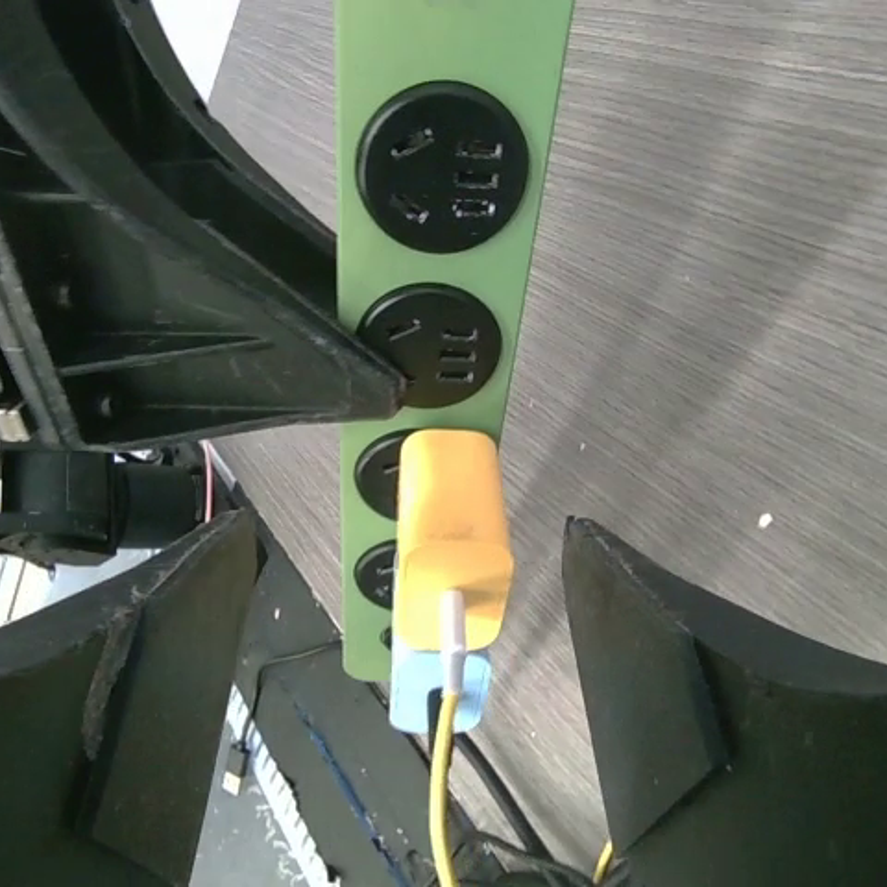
Compute the distance between the fingertips and the socket at (444, 148). -> ~0.080 m
Horizontal alignment with the yellow block requires moving which way, left or right? -> right
How far forward until the jaws are level with the yellow block? -> ~0.012 m
